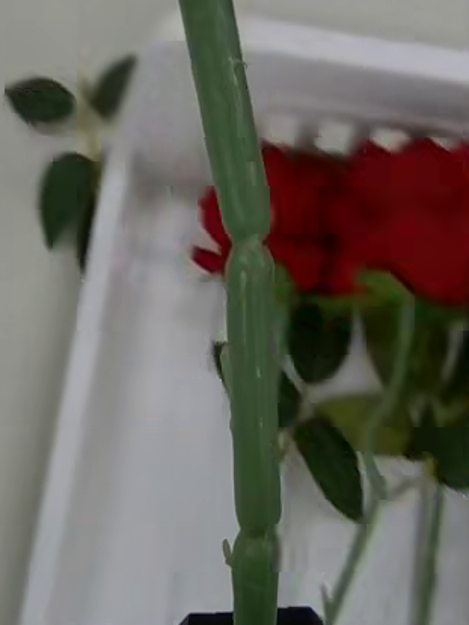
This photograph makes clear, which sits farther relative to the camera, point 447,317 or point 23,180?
point 23,180

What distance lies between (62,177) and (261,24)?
0.156 m

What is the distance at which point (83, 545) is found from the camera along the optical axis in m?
0.296

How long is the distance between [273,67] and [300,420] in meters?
0.169

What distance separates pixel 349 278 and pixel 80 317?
0.132 m

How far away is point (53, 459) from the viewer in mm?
281

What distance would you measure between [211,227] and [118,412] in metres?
0.108

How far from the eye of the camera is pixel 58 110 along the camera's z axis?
0.349 metres

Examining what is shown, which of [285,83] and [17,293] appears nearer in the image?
[285,83]

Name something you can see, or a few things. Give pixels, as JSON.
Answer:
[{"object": "ribbed green rose stem", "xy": [240, 301]}]

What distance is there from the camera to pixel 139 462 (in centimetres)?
30.7

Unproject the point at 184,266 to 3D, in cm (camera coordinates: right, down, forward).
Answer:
(-2.7, -2.5, 32.8)

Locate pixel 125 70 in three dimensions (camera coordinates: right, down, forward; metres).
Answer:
(-0.064, -0.142, 0.351)

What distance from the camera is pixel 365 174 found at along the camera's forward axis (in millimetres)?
257

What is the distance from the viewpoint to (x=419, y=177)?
25.3 cm

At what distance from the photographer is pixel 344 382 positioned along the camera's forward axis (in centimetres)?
31.5

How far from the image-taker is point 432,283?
25.7cm
